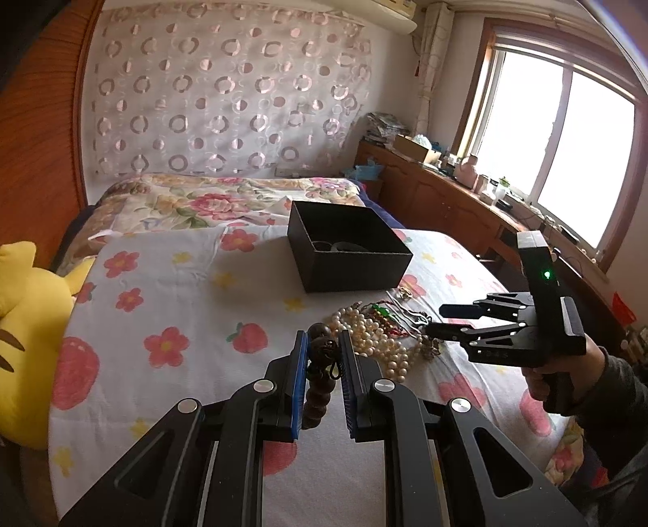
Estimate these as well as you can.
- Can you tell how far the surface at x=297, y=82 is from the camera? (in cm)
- 152.9 cm
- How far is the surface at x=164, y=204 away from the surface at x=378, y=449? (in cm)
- 109.0 cm
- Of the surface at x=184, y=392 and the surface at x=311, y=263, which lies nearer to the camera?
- the surface at x=184, y=392
